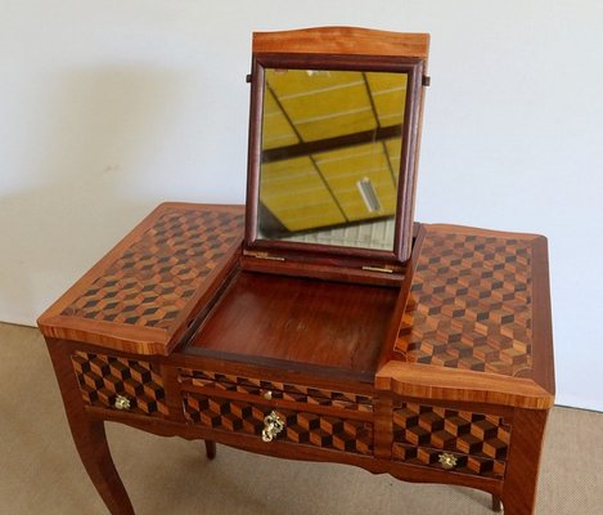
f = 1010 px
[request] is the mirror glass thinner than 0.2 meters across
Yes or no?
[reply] no
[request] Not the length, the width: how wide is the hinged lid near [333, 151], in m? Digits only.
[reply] 0.28
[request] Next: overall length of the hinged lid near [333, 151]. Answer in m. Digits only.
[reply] 0.43
